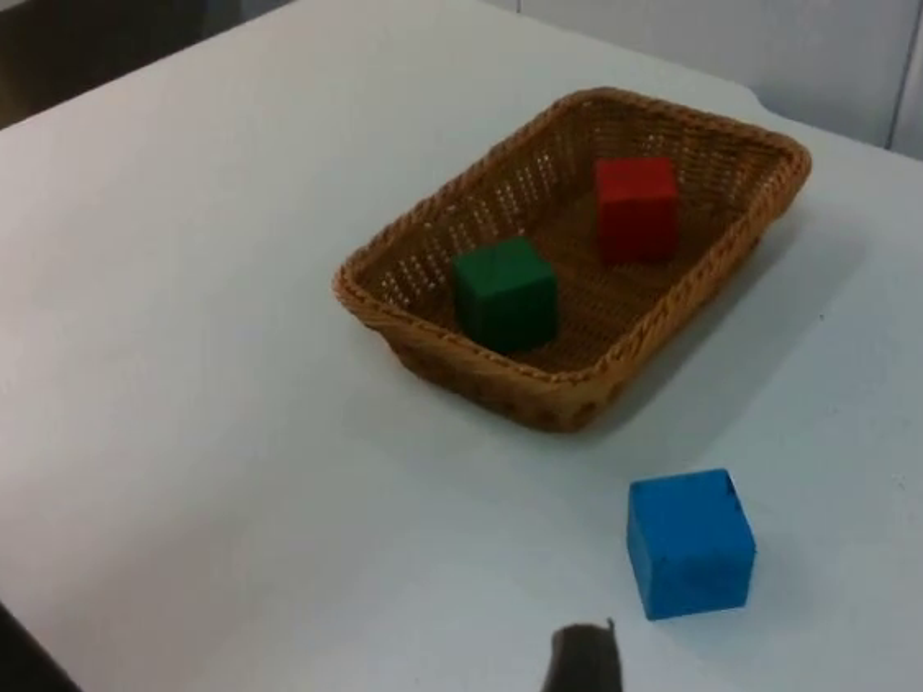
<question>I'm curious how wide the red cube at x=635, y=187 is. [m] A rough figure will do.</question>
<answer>0.05 m</answer>
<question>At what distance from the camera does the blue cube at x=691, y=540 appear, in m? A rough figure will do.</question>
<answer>0.46 m</answer>
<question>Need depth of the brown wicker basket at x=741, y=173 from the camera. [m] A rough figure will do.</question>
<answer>0.69 m</answer>
